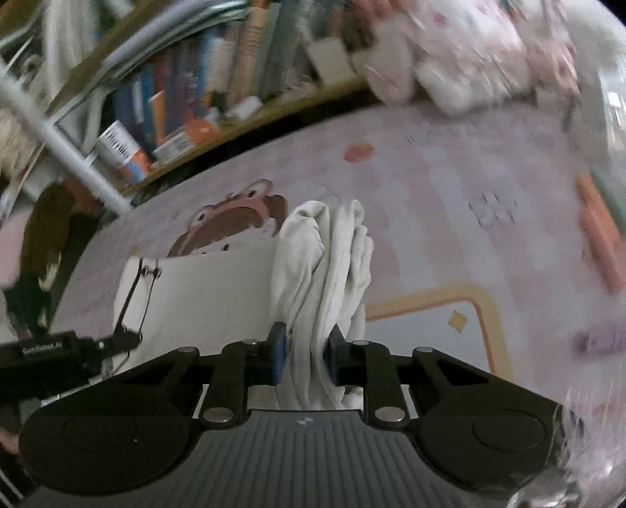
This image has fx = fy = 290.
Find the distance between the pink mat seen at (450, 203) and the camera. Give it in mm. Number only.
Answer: 230
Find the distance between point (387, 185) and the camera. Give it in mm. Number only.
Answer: 276
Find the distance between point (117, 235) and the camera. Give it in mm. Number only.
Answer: 549
